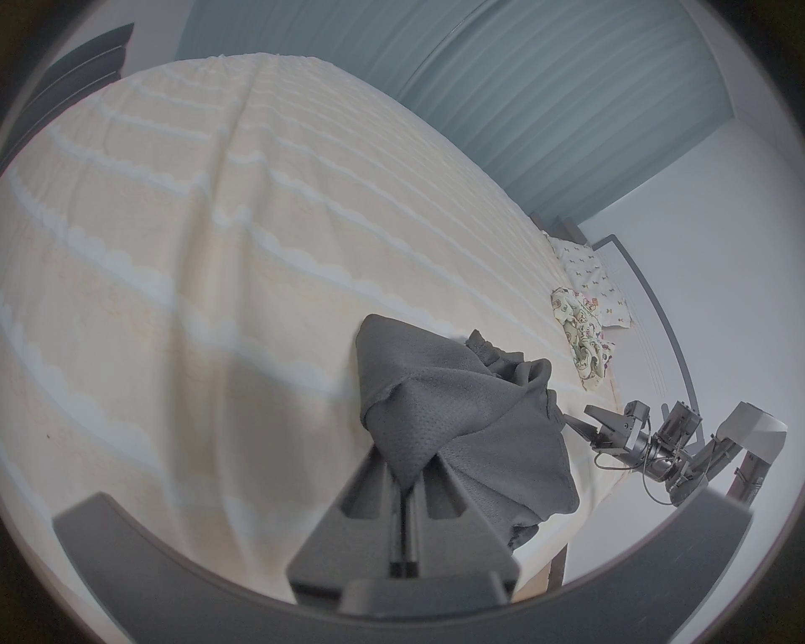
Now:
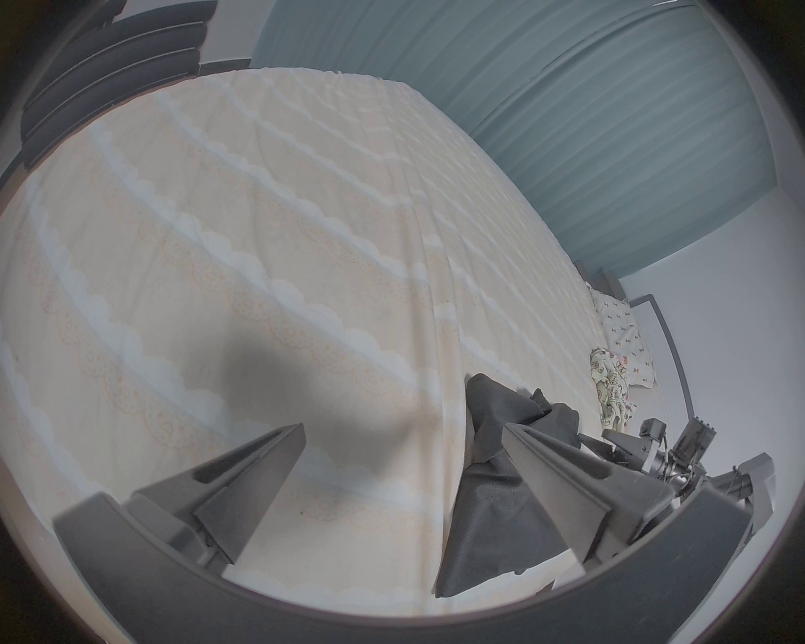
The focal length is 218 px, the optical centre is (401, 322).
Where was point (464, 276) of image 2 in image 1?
[302, 187]
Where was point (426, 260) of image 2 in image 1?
[230, 173]
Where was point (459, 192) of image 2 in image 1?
[338, 126]
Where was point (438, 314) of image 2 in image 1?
[230, 222]
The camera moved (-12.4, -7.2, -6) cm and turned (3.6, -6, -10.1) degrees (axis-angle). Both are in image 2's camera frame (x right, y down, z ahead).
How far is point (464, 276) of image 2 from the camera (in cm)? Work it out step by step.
Same point in image 1: (302, 187)
Lens distortion: too large to triangulate
Depth by eye ≈ 24.7 cm
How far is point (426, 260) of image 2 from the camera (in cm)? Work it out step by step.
Same point in image 1: (230, 173)
Lens distortion: too large to triangulate
Depth by eye ≈ 20.5 cm
